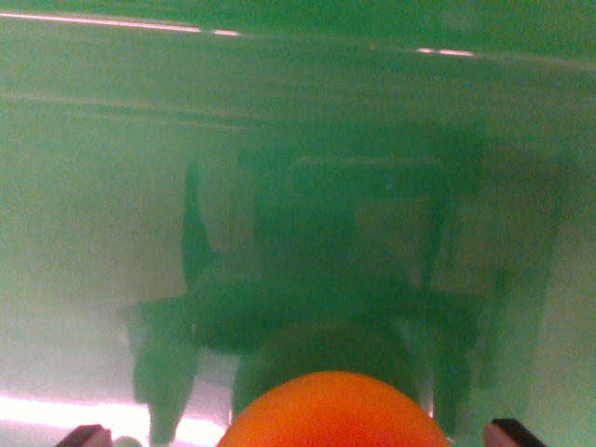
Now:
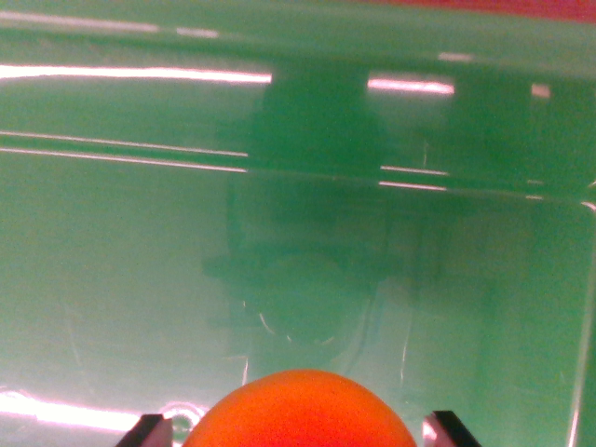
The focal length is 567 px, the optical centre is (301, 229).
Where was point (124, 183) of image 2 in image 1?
[26, 58]
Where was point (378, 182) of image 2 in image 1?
[440, 55]
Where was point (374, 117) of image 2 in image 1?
out of view
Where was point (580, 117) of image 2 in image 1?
out of view
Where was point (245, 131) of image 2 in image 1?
out of view
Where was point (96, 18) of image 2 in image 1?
out of view
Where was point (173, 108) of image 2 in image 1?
out of view
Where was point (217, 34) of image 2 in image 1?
out of view
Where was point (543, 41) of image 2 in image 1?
out of view
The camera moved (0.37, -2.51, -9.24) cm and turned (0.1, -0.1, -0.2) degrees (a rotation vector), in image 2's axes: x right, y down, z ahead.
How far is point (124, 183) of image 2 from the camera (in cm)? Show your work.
Match in image 1: (26, 58)
Lens distortion: small
Without the rotation = (26, 58) rotated by (-0.1, 0.1, 0.2) degrees = (28, 58)
Shift in y = 58 - 183 = -125 px
Pixels from centre = 58 - 229 = -171 px
Depth = (focal length * move down - pixels from centre * move ahead) / shift = (567 * (-2.51) - (-171) * (-9.24)) / (-125) = (-1423.17 - 1580.04) / (-125) = -3003.21 / (-125) = 24.0 cm
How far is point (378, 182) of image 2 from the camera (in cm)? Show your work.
Match in image 1: (440, 55)
Lens distortion: small
Without the rotation = (440, 55) rotated by (-0.1, 0.1, 0.2) degrees = (442, 56)
Shift in y = 56 - 182 = -126 px
Pixels from centre = 56 - 229 = -173 px
Depth = (focal length * move down - pixels from centre * move ahead) / shift = (567 * (-2.51) - (-173) * (-9.24)) / (-126) = (-1423.17 - 1598.52) / (-126) = -3021.69 / (-126) = 24.0 cm
